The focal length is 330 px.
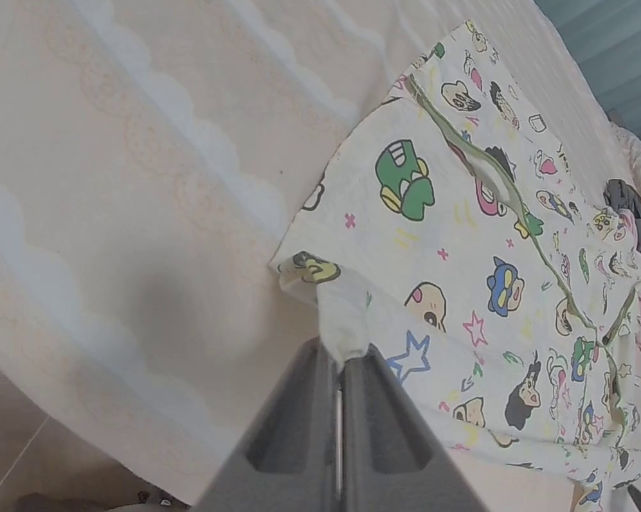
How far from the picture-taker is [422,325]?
164 millimetres

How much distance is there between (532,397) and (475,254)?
0.12 meters

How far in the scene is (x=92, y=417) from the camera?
0.10m

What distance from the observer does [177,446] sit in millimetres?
112

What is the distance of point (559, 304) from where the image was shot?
0.28 metres

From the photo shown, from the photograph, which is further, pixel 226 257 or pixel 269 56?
pixel 269 56

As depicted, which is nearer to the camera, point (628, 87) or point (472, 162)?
point (472, 162)

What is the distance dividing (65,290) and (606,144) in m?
1.18

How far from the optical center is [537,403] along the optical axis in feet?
0.73

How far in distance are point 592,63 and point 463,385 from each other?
1.73m

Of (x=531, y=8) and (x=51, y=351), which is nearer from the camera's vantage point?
(x=51, y=351)

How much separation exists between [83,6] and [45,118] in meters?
0.06

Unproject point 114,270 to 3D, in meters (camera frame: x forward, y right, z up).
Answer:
(0.105, -0.070, -0.008)

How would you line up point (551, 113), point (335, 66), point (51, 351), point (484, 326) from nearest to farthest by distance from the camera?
point (51, 351), point (335, 66), point (484, 326), point (551, 113)

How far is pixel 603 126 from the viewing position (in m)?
0.81

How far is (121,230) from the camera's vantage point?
0.11 metres

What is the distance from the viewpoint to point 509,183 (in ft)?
0.75

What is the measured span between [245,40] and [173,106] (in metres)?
0.06

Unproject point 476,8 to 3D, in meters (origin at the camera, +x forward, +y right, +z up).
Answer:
(0.365, 0.231, 0.351)

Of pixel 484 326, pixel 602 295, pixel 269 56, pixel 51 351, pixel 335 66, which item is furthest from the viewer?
pixel 602 295

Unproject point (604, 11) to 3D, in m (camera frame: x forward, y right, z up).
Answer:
(0.857, 1.224, 0.957)

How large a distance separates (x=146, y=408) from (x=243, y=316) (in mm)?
49

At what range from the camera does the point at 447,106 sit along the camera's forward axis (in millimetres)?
229
